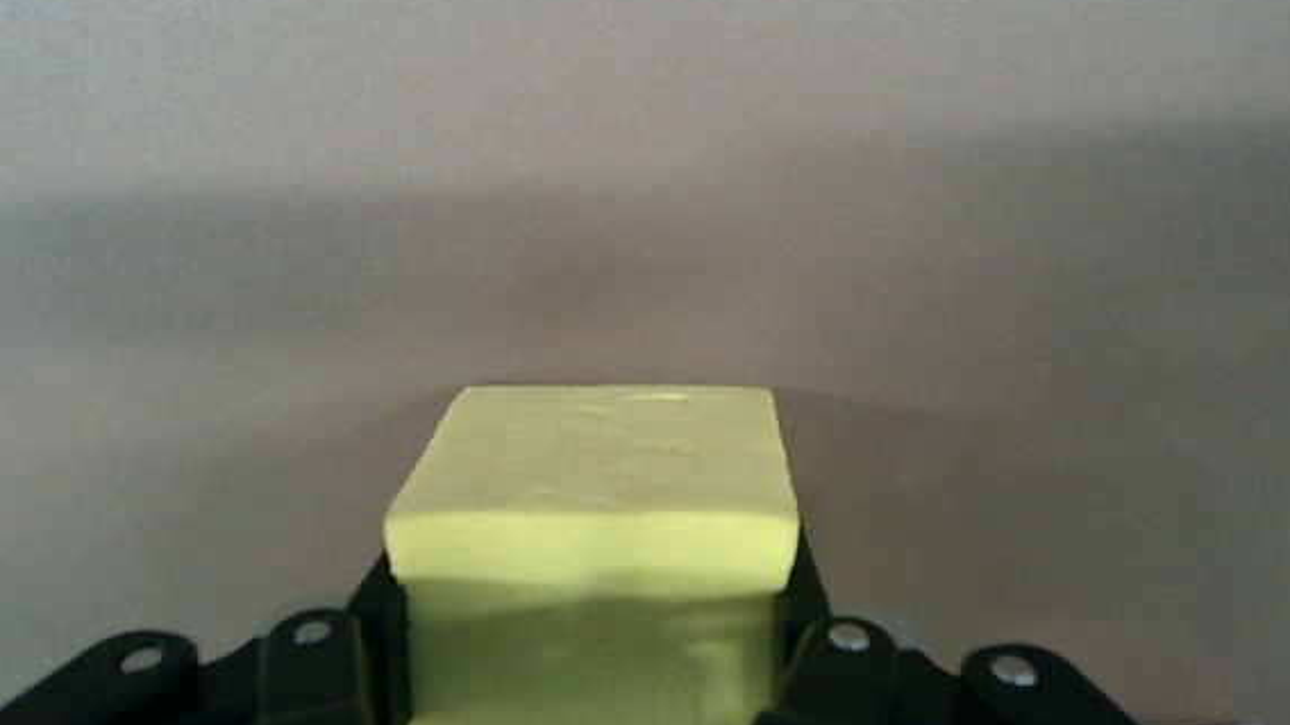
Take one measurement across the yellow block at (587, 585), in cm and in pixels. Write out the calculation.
Actual span ≈ 5.3 cm
Opposite edges: (407, 585), (782, 585)
Span in pixels = 782 - 407 = 375 px
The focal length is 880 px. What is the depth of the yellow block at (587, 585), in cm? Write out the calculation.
Distance = focal length · actual span / span in pixels = 880 · 5.3 / 375 = 12.4 cm
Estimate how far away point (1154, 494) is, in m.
0.181
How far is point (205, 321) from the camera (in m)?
0.176
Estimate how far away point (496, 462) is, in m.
0.135
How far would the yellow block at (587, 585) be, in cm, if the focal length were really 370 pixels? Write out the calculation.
Distance = focal length · actual span / span in pixels = 370 · 5.3 / 375 = 5.2 cm
